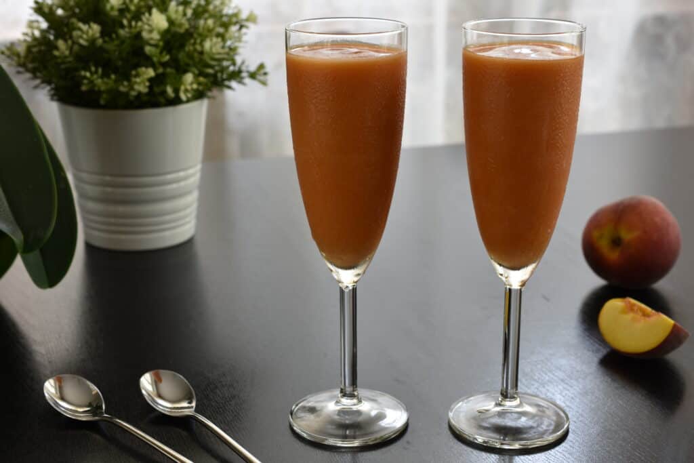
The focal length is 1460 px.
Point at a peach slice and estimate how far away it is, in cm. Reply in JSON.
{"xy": [638, 329], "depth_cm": 85.9}
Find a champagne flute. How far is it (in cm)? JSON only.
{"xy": [518, 192], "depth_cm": 77.0}
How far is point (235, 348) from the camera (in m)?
0.88
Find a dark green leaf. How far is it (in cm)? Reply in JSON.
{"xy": [59, 237], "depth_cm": 93.2}
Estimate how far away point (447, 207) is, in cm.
111.9
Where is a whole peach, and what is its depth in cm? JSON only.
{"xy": [632, 241], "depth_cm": 95.4}
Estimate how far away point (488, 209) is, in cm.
78.3
